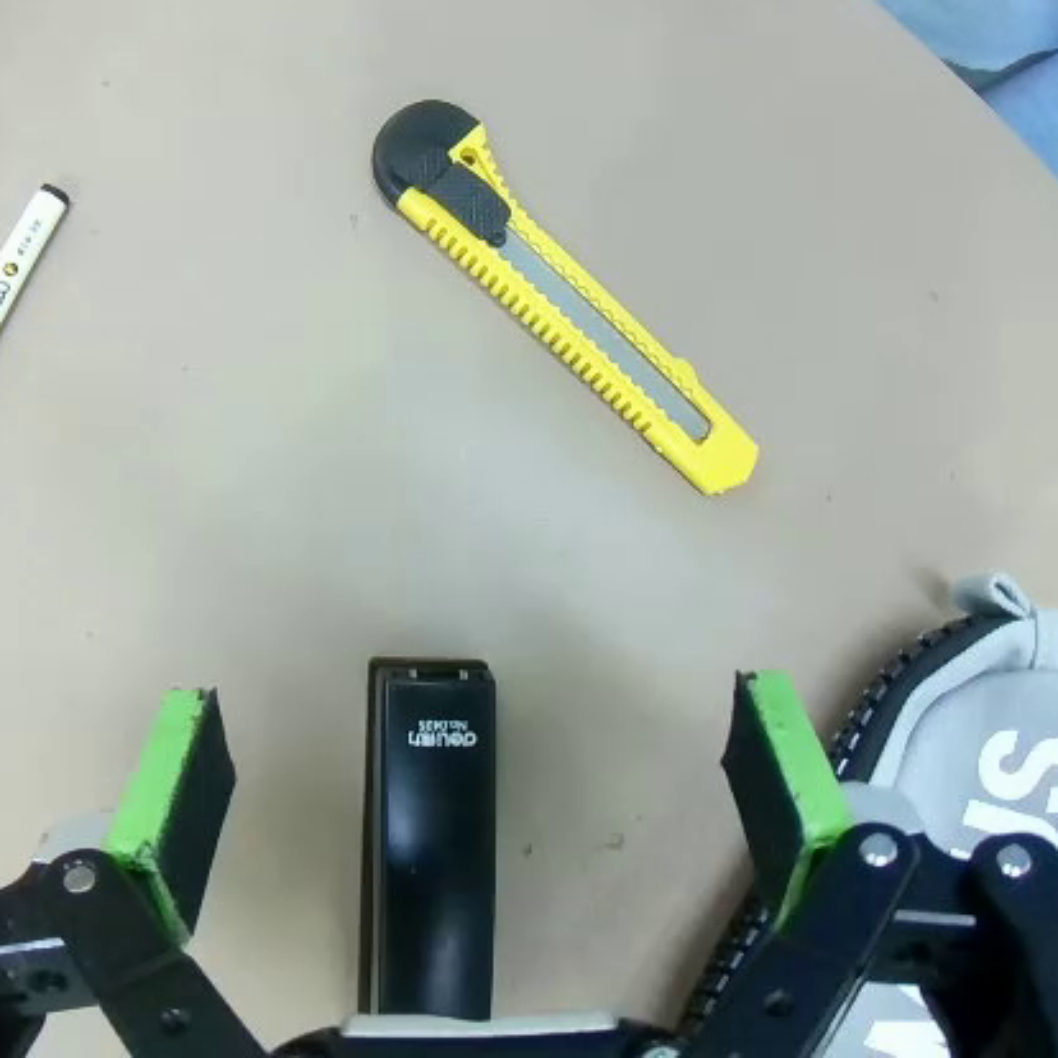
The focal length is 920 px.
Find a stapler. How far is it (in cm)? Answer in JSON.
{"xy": [430, 816], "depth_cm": 20.7}
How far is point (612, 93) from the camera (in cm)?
27.4
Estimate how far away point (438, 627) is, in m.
0.249
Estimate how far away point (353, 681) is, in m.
0.244
